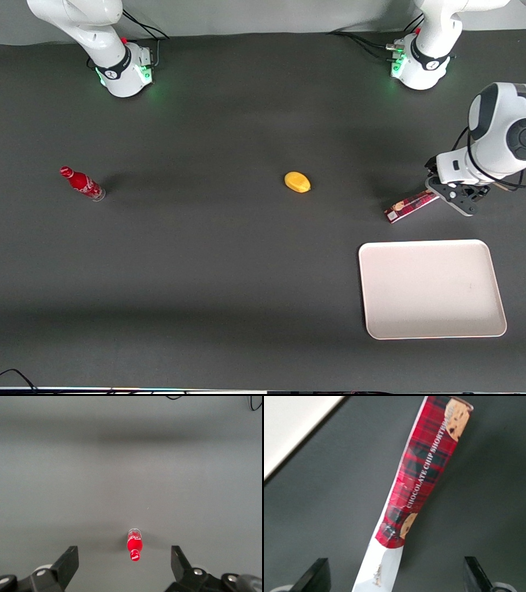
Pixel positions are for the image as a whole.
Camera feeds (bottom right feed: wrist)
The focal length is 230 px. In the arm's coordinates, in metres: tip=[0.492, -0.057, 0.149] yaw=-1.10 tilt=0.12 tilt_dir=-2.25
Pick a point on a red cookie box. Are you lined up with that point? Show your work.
Red cookie box: pixel (416, 500)
Spot straight below the gripper: (395, 531)
Gap right in the picture ≈ 0.019 m
Gap up in the picture ≈ 0.028 m
Picture right, in the arm's axes = (cos(yaw), sin(yaw)) = (cos(-1.10), sin(-1.10)) = (0.454, -0.891)
Picture up, in the arm's axes = (-sin(yaw), cos(yaw)) = (0.891, 0.454)
Move = gap right × picture right + gap up × picture up = 0.019 × (0.454, -0.891) + 0.028 × (0.891, 0.454) = (0.034, -0.004) m
New position = tip + move = (0.492, -0.057) + (0.034, -0.004) = (0.526, -0.061) m
Length of the move = √(0.034² + (-0.004)²) = 0.034 m
Lined up (within 0.02 m)? 0.034 ≥ 0.02, so no
